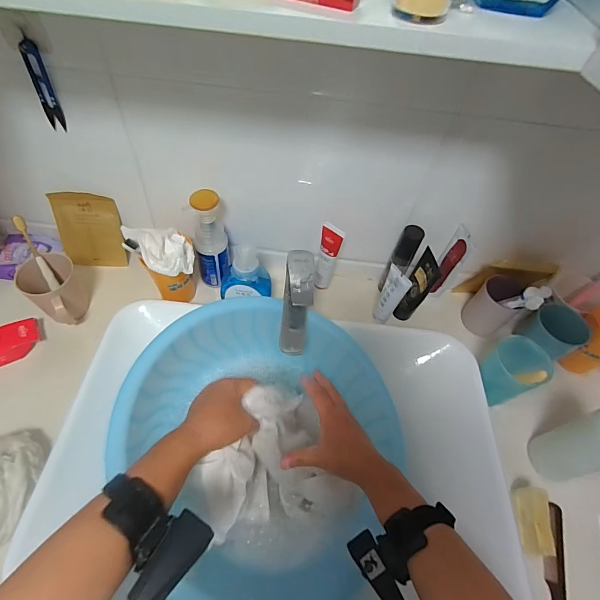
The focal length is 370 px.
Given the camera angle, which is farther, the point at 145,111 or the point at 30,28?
the point at 145,111

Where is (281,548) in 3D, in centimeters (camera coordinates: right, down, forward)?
(-2.5, 31.8, 48.9)

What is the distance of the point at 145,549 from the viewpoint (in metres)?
0.30

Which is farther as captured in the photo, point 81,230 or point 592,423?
point 81,230

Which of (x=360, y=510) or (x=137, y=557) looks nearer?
(x=137, y=557)

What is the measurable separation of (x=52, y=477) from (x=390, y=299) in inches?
20.98

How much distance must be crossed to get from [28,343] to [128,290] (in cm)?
17.9

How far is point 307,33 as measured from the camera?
279mm

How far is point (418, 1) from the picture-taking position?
0.880 feet

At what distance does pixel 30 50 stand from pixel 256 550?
0.68 meters

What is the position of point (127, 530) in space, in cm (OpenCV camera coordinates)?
(-13.9, 18.4, 29.9)

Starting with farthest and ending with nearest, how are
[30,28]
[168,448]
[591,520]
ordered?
1. [591,520]
2. [30,28]
3. [168,448]

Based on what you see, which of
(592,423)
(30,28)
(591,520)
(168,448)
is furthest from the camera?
(591,520)

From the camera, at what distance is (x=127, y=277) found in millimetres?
697

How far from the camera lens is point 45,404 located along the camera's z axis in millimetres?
587

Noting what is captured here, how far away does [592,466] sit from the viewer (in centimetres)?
49.2

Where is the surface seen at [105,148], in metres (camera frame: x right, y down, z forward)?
(-0.301, -0.234, 0.543)

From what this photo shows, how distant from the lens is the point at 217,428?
38.2 centimetres

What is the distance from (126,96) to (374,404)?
560 mm

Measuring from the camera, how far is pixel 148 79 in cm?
48.0

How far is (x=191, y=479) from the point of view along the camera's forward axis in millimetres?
433

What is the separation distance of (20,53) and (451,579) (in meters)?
0.72

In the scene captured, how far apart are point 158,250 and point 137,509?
0.36 metres
